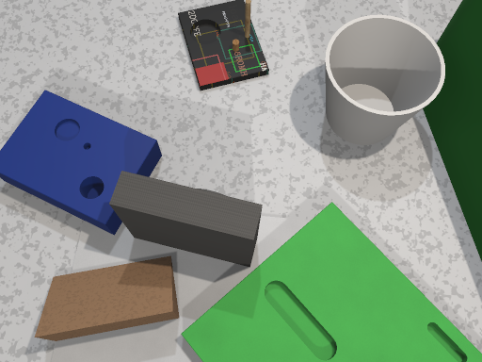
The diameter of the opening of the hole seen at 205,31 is 0.028 m.
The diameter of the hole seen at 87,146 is 0.006 m.
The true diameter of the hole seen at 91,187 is 0.018 m.
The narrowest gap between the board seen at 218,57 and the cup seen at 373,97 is 0.057 m.
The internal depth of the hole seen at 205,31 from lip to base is 0.007 m.
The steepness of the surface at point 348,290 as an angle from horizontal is 0°.
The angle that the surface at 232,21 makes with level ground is 0°.
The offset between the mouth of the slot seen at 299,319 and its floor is 0.008 m.
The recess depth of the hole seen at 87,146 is 0.007 m.
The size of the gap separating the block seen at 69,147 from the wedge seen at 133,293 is 0.024 m.
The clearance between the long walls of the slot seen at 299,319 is 0.018 m.
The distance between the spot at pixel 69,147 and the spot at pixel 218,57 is 0.155 m.
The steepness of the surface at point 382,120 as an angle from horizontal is 80°.
